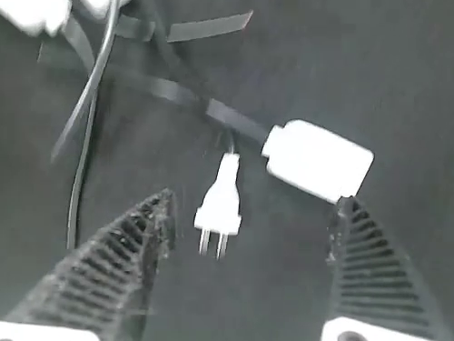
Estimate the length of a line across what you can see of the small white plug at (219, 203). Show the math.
Real size ~ 2.2 cm
Endpoints: (203, 198), (239, 210)
Size in pixels = sqrt((239 - 203)**2 + (210 - 198)**2) = 38 px
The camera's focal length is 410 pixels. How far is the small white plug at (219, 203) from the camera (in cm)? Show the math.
Depth = focal length * real size / size in pixels = 410 * 2.2 / 38 = 23.7 cm
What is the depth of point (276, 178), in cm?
24.0
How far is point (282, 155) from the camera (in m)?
0.230
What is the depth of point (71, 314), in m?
0.083
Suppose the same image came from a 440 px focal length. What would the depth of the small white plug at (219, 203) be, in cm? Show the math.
Depth = focal length * real size / size in pixels = 440 * 2.2 / 38 = 25.5 cm
